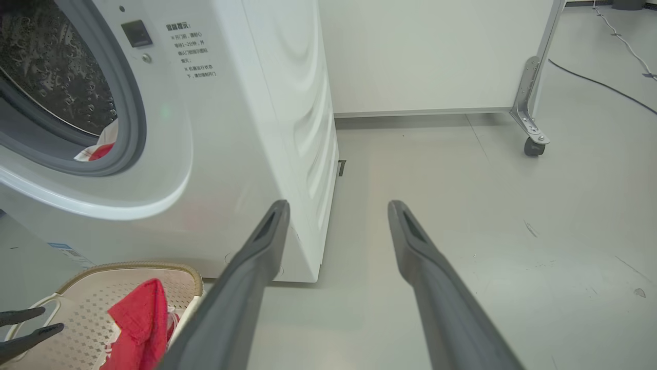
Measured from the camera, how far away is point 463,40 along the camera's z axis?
68.3 centimetres

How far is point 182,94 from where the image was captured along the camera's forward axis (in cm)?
24.5

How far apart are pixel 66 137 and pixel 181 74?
1.087ft

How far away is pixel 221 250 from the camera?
0.447 metres

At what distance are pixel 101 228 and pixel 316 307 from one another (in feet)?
1.373

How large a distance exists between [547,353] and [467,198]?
14.51 inches

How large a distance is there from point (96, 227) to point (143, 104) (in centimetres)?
29.9

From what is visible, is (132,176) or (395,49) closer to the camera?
(132,176)

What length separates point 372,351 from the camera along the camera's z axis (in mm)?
428

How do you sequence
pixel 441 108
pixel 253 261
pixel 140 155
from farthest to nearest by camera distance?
pixel 441 108
pixel 140 155
pixel 253 261

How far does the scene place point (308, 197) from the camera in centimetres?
45.3

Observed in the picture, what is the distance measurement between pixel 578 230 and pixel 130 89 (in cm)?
83.4

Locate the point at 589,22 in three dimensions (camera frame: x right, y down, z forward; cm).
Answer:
(197.4, -133.8, 169.9)

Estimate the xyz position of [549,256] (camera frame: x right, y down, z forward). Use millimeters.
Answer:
(469, 109, 500)

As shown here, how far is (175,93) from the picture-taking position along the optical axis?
26.1 cm

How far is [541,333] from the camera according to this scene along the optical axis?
406mm

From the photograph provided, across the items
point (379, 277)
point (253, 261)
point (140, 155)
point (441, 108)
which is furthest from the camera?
point (441, 108)

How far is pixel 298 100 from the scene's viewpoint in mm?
405

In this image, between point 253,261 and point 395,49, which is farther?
point 395,49

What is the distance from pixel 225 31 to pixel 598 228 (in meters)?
0.785

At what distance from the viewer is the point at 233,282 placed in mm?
70

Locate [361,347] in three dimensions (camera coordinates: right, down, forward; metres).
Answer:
(0.066, 0.251, 0.435)
